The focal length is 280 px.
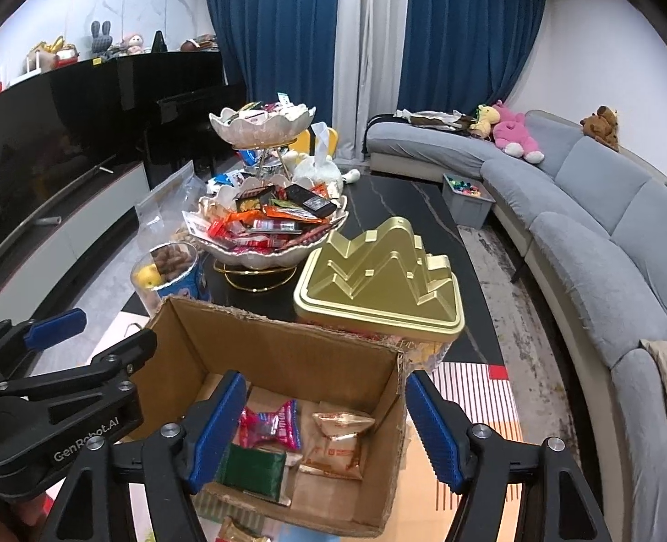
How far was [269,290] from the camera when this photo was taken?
0.483 metres

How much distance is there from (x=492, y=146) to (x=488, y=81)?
828 millimetres

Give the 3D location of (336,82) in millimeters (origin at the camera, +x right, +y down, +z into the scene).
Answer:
(40, -1596, 1995)

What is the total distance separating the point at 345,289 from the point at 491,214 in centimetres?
165.5

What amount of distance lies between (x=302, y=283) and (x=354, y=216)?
1.301ft

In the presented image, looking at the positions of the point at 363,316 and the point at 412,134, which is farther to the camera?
the point at 412,134

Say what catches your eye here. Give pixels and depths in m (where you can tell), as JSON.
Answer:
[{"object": "pink-red packet", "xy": [270, 423], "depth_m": 0.268}, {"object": "green packet", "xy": [254, 469], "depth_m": 0.231}, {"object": "grey sofa", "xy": [596, 237]}, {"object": "open cardboard box", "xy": [275, 347], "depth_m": 0.256}]

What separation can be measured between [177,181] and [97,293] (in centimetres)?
98.9

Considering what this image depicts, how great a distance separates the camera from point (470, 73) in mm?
1810

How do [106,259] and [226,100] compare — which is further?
[226,100]

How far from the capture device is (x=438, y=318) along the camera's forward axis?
1.004ft

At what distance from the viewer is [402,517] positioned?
213mm

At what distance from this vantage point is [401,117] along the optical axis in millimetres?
1798

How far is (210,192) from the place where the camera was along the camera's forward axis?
2.145ft

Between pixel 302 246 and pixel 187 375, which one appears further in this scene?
pixel 302 246

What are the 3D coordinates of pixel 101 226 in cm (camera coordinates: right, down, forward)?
(-115.5, -25.6, 104.8)

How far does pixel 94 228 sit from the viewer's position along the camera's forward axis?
1.000m

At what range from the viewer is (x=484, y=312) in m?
0.466
